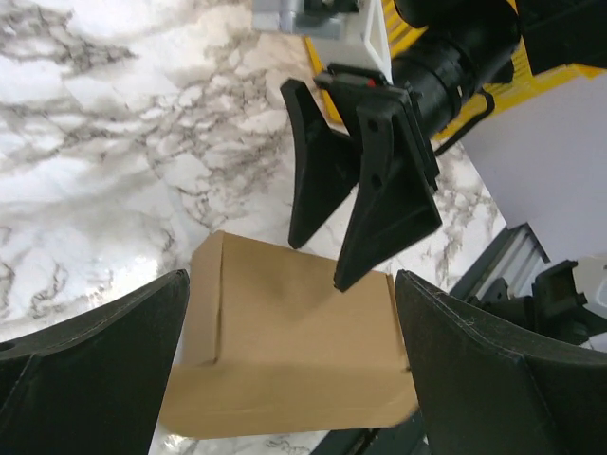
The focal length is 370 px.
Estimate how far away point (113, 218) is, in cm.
27.3
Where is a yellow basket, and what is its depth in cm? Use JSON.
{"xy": [525, 85], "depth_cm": 47.9}
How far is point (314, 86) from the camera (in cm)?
48.5
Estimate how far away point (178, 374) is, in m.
0.218
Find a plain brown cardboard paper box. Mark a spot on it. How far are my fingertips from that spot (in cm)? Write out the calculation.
Where the fingertips would meet: at (290, 279), depth: about 14.9 cm
Plain brown cardboard paper box: at (287, 354), depth: about 25.1 cm
Forward = object depth - fingertip depth = 25.1 - 14.9 = 10.2 cm
Right of the fingertips: about -0.6 cm
Down from the fingertips: about 6.4 cm
Straight-line distance = sqrt(forward^2 + right^2 + down^2) = sqrt(10.2^2 + (-0.6)^2 + 6.4^2) = 12.1 cm
